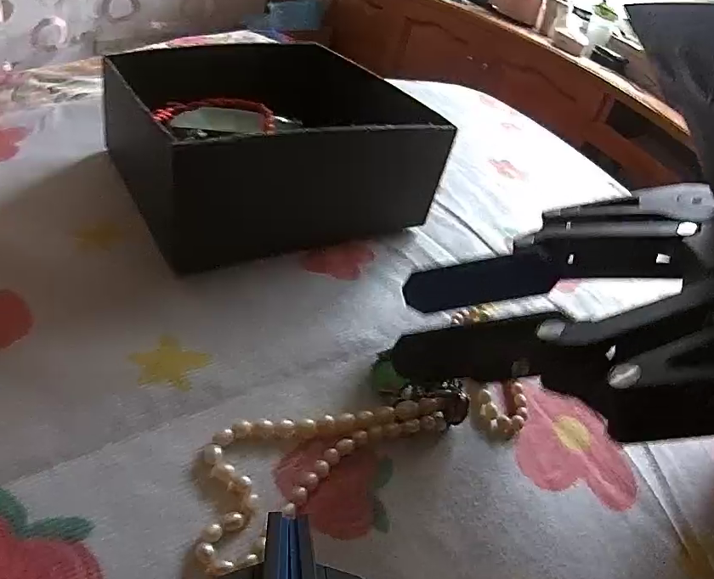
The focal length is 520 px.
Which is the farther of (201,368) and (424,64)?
(424,64)

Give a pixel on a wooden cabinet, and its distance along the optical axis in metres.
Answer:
[459, 43], 1.485 metres

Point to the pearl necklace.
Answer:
(344, 441)

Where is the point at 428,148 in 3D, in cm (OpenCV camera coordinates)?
(3.2, -6.2, 22.2)

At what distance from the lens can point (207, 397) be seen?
155 mm

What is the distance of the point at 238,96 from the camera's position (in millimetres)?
283

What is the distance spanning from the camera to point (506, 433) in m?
0.175

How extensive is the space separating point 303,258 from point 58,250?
103mm

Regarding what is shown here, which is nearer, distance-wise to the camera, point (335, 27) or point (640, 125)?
point (640, 125)

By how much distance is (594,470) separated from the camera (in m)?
0.173

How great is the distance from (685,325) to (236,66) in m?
0.253

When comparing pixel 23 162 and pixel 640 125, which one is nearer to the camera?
pixel 23 162

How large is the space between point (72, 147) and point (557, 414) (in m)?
0.278

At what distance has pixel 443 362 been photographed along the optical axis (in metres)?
0.152

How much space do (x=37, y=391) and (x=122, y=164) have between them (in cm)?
13.1

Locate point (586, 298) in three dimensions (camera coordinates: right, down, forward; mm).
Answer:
(122, 0, 260)

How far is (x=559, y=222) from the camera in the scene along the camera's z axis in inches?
7.45

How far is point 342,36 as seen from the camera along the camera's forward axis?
181.9 centimetres

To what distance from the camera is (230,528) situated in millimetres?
125
